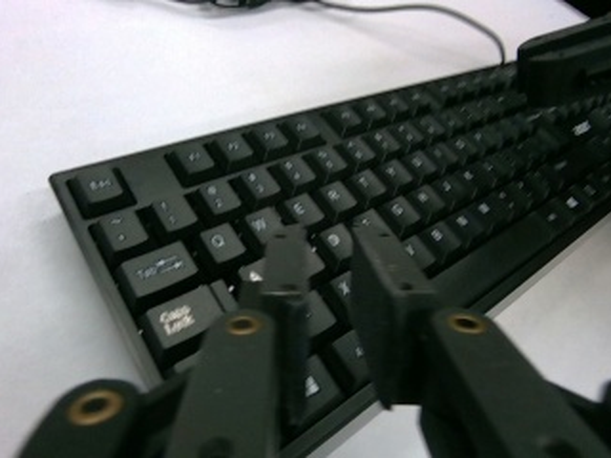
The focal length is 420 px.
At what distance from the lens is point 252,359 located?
6.2 centimetres

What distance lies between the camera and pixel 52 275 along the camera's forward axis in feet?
0.477

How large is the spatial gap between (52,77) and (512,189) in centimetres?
24.3

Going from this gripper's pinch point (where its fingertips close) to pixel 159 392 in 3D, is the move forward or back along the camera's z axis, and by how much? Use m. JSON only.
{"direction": "back", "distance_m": 0.049}

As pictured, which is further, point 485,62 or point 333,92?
point 485,62

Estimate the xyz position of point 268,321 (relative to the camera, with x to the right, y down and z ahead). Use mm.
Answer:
(-6, 16, 71)

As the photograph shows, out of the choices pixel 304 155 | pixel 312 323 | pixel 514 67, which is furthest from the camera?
pixel 514 67

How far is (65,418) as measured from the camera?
5.4cm

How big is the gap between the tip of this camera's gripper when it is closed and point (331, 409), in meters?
0.052

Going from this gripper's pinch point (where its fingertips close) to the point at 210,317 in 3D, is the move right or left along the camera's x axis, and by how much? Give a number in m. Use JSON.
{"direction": "left", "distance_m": 0.037}

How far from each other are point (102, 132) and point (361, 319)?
159 millimetres

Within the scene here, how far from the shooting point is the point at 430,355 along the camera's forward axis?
0.068 meters

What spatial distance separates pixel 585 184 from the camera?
0.812ft

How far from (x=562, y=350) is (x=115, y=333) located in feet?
0.630

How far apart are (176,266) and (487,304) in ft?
0.419

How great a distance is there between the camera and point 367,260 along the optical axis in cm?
9.0

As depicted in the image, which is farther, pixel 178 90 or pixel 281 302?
pixel 178 90

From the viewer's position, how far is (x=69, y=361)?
131 mm

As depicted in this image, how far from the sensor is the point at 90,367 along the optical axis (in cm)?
13.2

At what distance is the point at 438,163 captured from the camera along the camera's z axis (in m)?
0.217

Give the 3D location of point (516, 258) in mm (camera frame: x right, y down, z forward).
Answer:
(97, 14, 193)

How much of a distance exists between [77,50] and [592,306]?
0.305 meters

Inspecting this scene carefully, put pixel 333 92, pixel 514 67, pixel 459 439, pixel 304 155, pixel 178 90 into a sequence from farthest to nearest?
1. pixel 514 67
2. pixel 333 92
3. pixel 178 90
4. pixel 304 155
5. pixel 459 439

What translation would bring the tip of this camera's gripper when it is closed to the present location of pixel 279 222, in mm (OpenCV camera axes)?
(-17, -10, 49)

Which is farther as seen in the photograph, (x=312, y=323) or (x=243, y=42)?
(x=243, y=42)

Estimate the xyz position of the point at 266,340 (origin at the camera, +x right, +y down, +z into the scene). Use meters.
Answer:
(-0.006, 0.018, 0.066)
